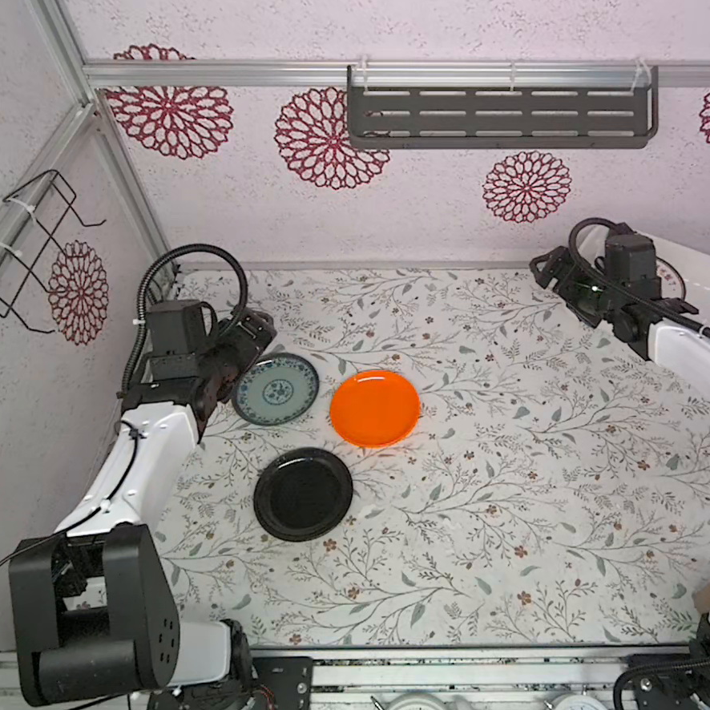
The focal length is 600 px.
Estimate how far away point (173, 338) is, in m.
0.666
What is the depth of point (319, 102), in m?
1.012
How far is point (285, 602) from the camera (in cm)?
82.7
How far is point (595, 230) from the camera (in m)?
1.219
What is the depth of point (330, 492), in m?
0.914
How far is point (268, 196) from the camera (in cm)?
115.7
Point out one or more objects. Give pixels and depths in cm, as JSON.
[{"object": "orange plastic plate", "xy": [372, 409], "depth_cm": 102.9}, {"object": "black plastic plate", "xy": [303, 494], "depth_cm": 90.6}]
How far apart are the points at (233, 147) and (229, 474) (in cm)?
57.0
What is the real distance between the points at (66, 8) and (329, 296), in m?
0.621
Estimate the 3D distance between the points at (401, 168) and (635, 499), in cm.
70.6
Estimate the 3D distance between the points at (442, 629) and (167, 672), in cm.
44.5
